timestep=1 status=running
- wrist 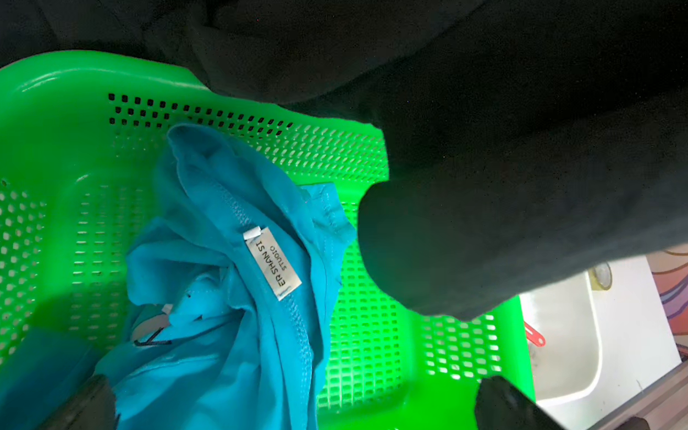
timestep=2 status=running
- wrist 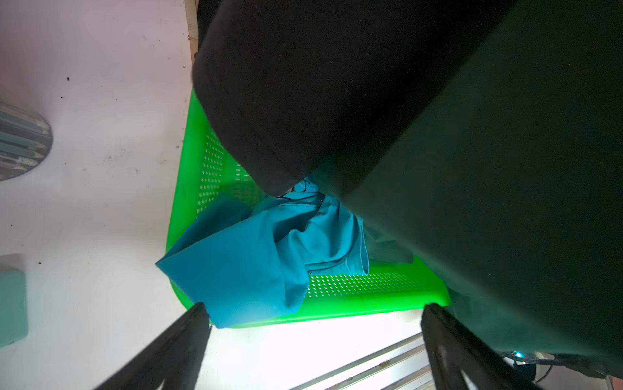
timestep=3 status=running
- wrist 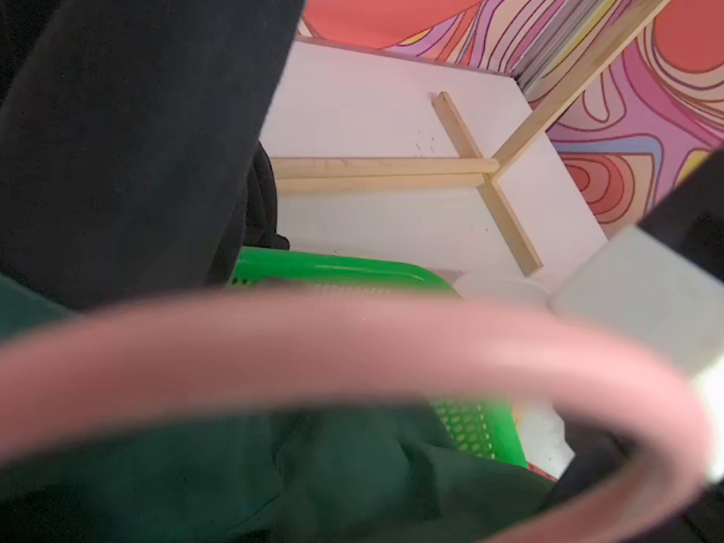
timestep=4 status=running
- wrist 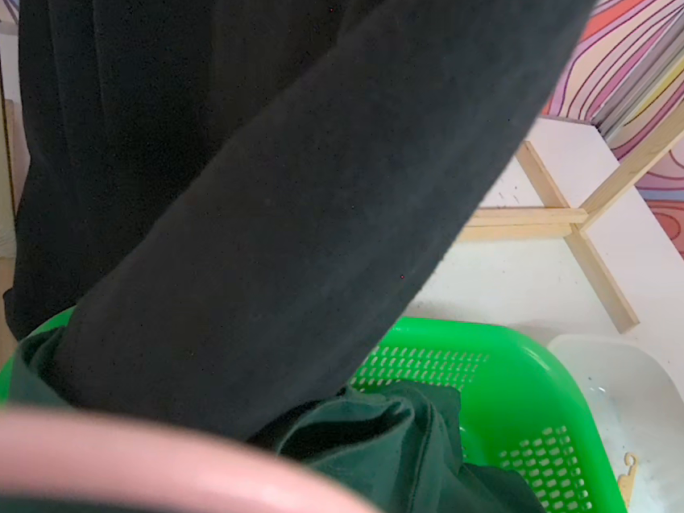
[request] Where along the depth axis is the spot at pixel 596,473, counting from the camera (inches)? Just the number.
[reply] 15
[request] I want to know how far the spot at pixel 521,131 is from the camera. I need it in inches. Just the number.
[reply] 3
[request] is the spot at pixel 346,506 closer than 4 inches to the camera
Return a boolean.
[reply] true
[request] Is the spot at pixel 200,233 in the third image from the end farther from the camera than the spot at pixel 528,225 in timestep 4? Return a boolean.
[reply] false
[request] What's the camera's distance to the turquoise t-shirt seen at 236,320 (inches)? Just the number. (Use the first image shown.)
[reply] 8
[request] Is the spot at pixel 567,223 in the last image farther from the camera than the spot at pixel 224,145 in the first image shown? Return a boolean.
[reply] true
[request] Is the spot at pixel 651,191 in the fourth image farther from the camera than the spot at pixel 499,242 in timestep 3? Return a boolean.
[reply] true
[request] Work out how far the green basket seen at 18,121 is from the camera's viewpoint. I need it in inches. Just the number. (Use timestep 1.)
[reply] 7
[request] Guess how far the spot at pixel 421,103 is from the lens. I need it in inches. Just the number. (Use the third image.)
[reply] 30
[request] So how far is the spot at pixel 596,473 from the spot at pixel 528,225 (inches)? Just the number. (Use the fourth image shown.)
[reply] 13
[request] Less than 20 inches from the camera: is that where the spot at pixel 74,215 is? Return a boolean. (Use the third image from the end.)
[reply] true
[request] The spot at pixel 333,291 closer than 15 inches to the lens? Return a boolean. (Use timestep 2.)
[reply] true
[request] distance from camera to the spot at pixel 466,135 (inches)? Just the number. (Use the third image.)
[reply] 29
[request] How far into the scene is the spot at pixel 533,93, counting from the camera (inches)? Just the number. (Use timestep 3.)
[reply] 39
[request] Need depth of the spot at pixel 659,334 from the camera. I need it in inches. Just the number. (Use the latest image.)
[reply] 25
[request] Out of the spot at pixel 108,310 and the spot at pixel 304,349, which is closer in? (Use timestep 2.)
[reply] spot at pixel 108,310
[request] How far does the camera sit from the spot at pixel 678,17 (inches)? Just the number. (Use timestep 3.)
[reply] 31
